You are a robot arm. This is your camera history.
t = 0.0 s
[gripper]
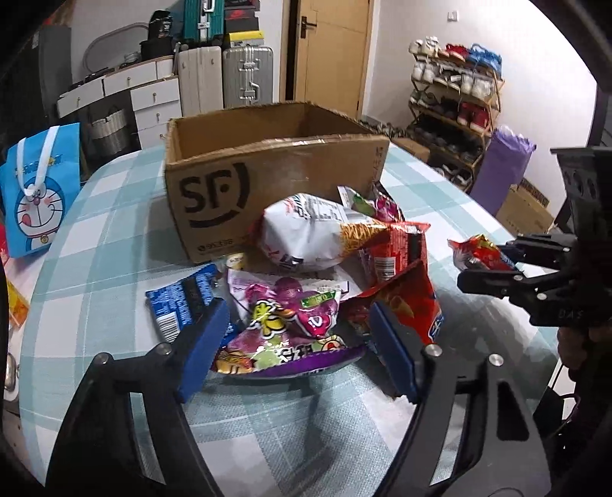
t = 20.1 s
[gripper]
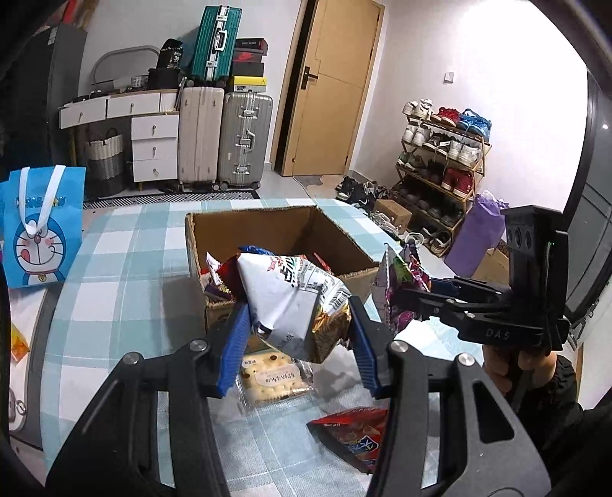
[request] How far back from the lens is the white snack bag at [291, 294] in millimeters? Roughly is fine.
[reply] 112
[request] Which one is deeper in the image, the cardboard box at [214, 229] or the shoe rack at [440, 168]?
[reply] shoe rack
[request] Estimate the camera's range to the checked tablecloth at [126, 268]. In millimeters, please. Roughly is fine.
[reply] 402
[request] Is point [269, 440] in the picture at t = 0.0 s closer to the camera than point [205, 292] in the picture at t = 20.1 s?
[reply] yes
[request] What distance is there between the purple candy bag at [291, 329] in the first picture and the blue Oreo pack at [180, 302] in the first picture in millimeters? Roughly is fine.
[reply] 109
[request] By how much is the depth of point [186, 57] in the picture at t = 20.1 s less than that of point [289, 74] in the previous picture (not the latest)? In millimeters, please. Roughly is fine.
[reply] 804
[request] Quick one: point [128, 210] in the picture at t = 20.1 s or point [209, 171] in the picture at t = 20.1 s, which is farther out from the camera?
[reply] point [209, 171] in the picture at t = 20.1 s
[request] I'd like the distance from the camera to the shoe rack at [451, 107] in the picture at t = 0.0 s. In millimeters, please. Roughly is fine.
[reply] 1517
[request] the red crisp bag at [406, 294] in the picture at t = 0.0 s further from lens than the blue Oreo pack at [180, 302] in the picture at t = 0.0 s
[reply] no
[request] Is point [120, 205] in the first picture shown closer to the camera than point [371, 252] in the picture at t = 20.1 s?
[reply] yes
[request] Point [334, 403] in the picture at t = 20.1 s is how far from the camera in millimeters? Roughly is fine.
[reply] 273
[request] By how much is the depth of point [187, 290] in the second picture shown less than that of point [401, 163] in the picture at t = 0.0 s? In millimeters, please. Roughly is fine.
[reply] 147
